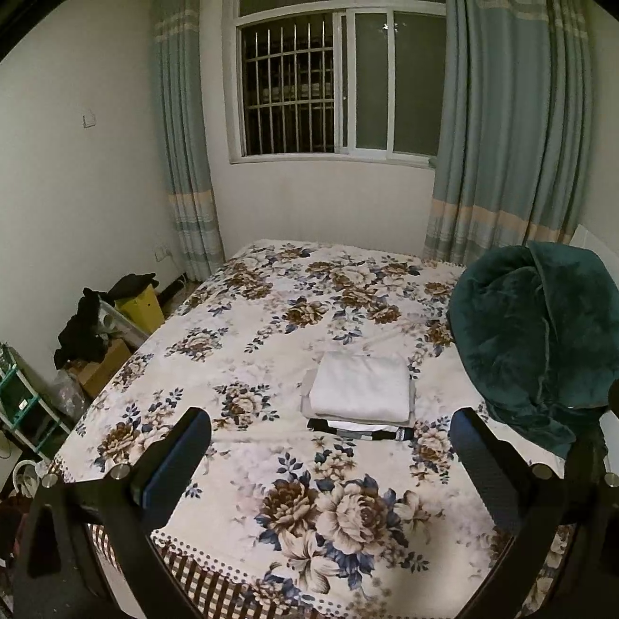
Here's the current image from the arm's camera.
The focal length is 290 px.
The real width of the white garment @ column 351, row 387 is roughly 262 mm.
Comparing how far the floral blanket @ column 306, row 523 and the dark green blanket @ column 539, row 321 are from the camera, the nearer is the floral blanket.
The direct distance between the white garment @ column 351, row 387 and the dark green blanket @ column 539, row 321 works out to 737 mm.
